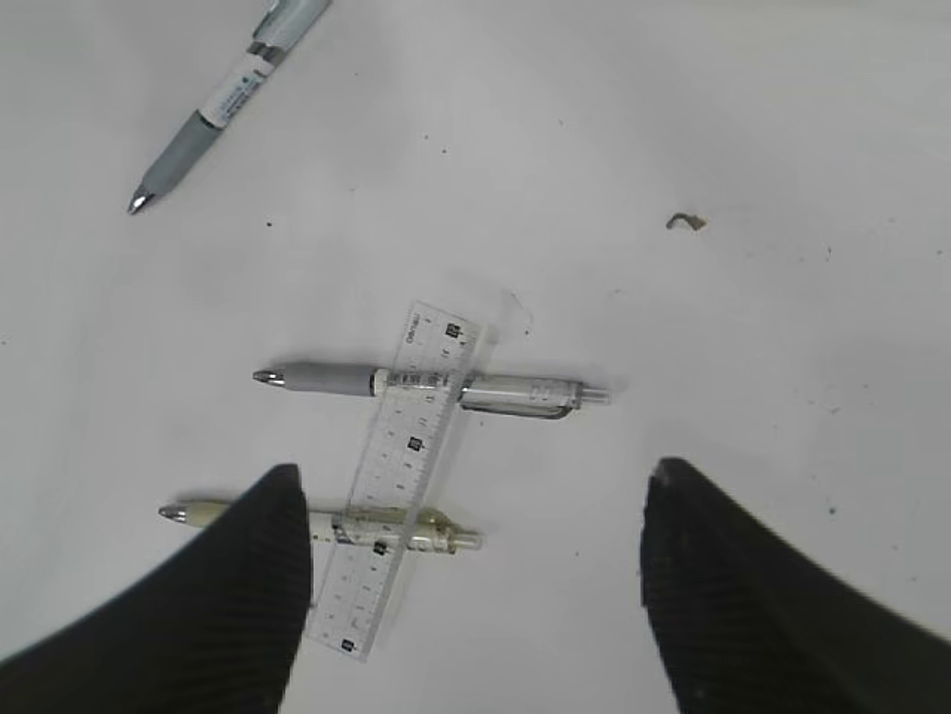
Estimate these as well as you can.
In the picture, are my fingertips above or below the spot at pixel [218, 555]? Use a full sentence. The fingertips appear above the spot at pixel [218, 555] in the picture.
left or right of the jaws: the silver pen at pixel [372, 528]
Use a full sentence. Relative to my fingers, the silver pen at pixel [372, 528] is on my left.
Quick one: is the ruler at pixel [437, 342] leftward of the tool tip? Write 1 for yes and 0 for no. 1
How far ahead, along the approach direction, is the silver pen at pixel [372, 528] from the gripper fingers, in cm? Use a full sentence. Only counting the approach direction, the silver pen at pixel [372, 528] is forward of the fingertip plane by 14.9 cm.
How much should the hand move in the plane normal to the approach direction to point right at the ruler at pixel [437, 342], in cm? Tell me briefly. Go 1.1 cm left and 5.5 cm down.
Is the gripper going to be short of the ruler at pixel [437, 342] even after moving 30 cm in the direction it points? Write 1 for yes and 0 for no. 0
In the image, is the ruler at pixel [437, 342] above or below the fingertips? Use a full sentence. The ruler at pixel [437, 342] appears above the fingertips in the image.
